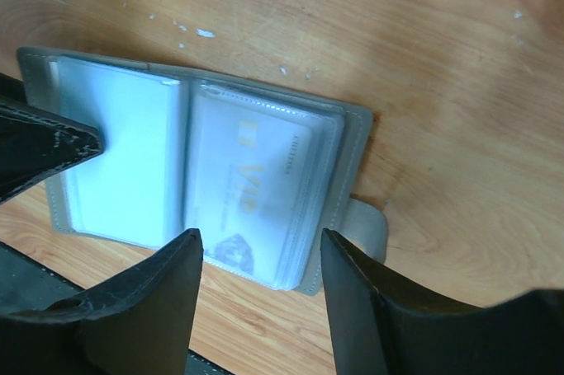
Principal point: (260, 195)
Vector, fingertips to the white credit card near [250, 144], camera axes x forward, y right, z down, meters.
(0.006, 0.002, -0.040)

